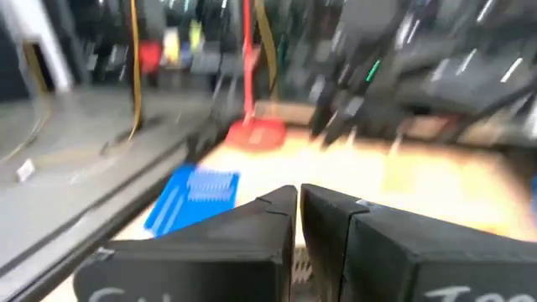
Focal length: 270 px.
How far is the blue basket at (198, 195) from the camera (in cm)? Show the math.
Real size ≈ 14.1 cm
Edge pixels: (153, 208), (239, 175)
Size in the image = √((239 − 153)² + (208 − 175)²) = 92 px
Depth = focal length × real size / size in the image = 270 × 14.1 / 92 = 41.4 cm
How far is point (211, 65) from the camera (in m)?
1.837
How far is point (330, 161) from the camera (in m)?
0.588
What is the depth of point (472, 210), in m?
0.443
